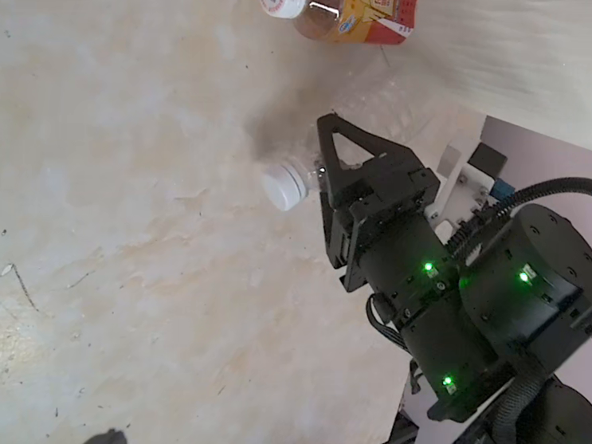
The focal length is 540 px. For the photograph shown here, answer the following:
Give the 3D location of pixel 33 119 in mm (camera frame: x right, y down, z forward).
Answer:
(-138, -54, 309)

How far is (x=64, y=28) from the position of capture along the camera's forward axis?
0.993ft

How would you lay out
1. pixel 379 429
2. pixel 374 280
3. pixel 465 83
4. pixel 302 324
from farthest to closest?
pixel 379 429 → pixel 302 324 → pixel 465 83 → pixel 374 280

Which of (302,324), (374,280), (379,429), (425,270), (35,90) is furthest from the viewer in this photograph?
(379,429)

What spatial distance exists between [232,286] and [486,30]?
0.276 metres

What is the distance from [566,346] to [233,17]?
0.286m

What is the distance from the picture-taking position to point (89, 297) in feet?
1.215

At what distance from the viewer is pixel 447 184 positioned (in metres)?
0.393

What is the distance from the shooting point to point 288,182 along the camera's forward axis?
43.0 centimetres

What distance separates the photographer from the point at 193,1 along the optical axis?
34.6 centimetres

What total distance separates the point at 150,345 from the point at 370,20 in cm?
27.3

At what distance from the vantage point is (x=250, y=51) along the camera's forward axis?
38.7cm

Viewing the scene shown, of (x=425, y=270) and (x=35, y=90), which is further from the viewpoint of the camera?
(x=425, y=270)

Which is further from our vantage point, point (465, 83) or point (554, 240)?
point (465, 83)

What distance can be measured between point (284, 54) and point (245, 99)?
1.85 inches

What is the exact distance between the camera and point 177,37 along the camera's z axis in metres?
0.347

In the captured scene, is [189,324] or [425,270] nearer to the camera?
[425,270]

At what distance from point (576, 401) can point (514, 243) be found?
0.107m

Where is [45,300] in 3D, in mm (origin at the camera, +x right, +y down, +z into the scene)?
(-145, 40, 351)

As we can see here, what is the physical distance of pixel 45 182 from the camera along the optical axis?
1.067ft

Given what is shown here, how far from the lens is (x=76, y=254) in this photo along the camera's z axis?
35.4 centimetres

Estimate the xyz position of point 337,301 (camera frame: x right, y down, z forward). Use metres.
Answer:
(0.047, 0.074, 0.565)

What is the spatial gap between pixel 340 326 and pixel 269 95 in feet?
0.883
